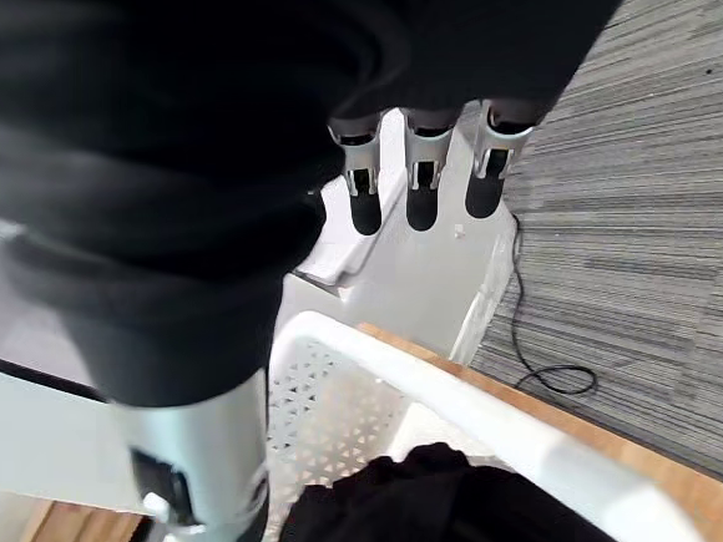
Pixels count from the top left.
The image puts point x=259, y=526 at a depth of 4.2 inches.
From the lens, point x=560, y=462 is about 6.1 inches away.
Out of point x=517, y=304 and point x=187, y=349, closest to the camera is point x=187, y=349.
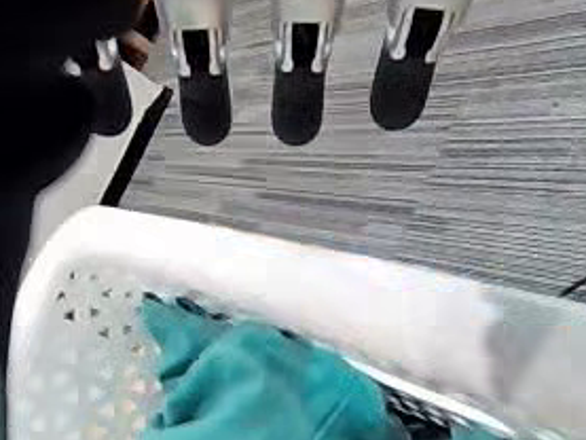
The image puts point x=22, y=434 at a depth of 11.1 inches.
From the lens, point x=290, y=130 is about 7.3 inches away.
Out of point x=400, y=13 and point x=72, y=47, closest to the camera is point x=72, y=47.
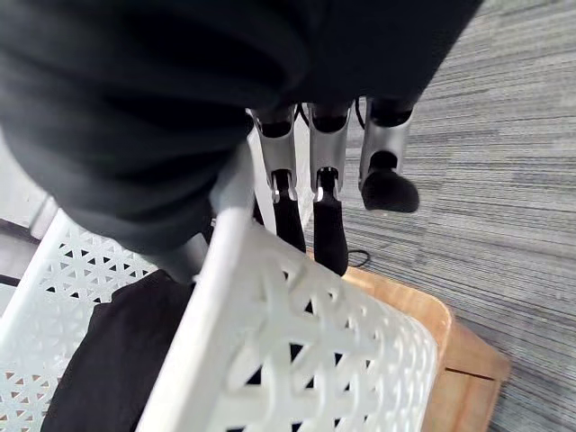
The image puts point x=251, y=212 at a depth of 2.8 inches.
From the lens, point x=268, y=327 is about 2.8 inches away.
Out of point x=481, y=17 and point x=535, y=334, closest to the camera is point x=535, y=334.
